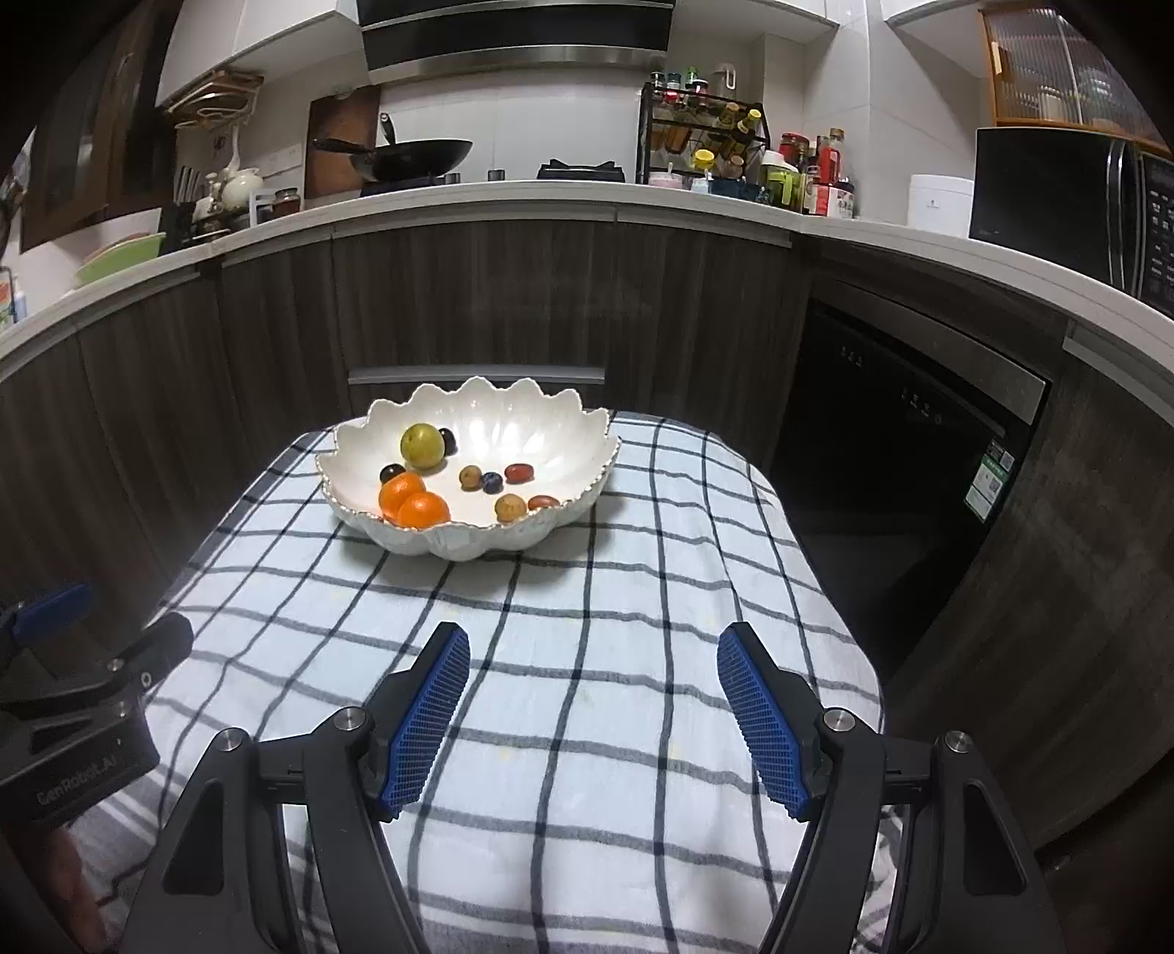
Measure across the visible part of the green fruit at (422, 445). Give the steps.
Real size ≈ 4.7 cm
Edges: (422, 423), (422, 469)
Size in the image = 469 - 423 = 46 px
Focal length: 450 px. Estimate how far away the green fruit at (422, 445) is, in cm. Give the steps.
Depth = focal length × real size / size in the image = 450 × 4.7 / 46 = 46.0 cm
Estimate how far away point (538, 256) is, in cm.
76.3
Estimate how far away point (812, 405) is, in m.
0.79
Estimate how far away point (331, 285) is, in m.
0.76
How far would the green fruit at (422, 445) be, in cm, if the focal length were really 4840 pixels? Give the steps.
Depth = focal length × real size / size in the image = 4840 × 4.7 / 46 = 494.5 cm
